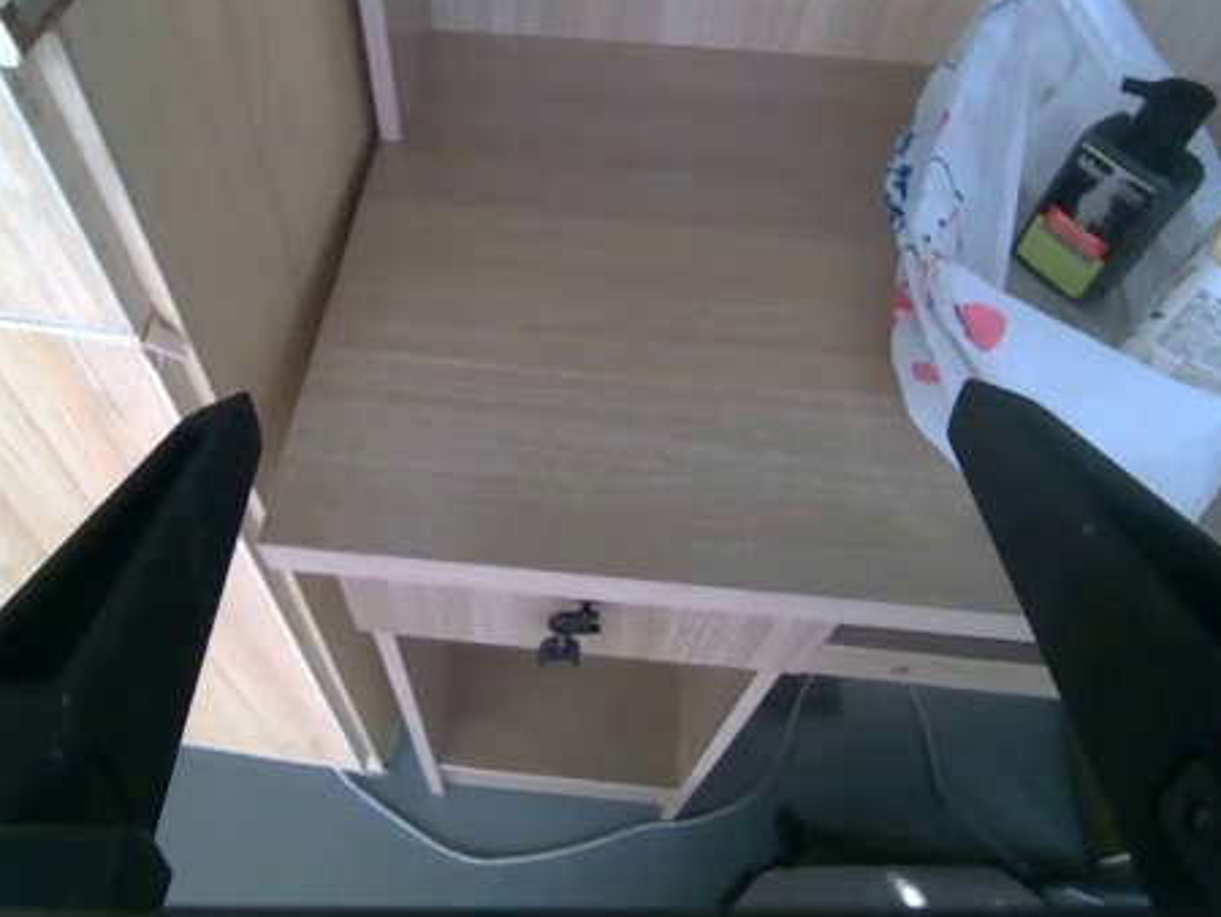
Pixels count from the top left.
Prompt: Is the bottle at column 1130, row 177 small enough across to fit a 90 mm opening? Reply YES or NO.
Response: YES

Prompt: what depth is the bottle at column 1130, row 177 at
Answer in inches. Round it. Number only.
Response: 19

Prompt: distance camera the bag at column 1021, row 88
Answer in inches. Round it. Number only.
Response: 21

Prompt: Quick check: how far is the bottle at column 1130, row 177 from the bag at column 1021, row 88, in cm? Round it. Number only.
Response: 8

